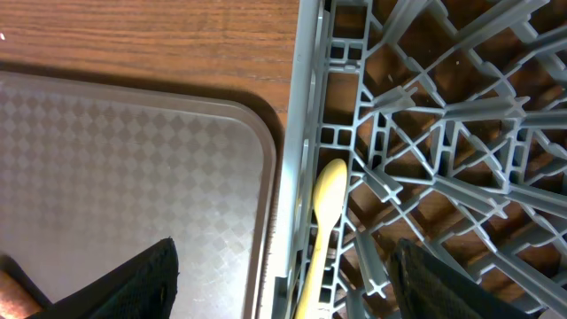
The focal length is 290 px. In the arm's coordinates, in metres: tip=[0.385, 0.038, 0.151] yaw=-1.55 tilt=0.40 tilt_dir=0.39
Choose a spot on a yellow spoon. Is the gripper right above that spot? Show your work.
Yellow spoon: at (330, 190)
Going straight down, the gripper lands at: (298, 215)
Offset right in the image ~ 0.017 m
Offset up in the image ~ 0.004 m
Image right, in the arm's axes = (cos(yaw), sin(yaw)) = (cos(-1.55), sin(-1.55)) = (0.021, -1.000)
Image up, in the arm's axes = (-sin(yaw), cos(yaw)) = (1.000, 0.021)
Move = offset right * image right + offset up * image up = 0.017 * (0.021, -1.000) + 0.004 * (1.000, 0.021) = (0.004, -0.017) m
Goal = tip + move = (0.385, 0.038) + (0.004, -0.017) = (0.389, 0.021) m
Length of the move = sqrt(0.004**2 + (-0.017)**2) = 0.017 m
Lined up (within 0.02 m)? 0.017 < 0.02, so yes
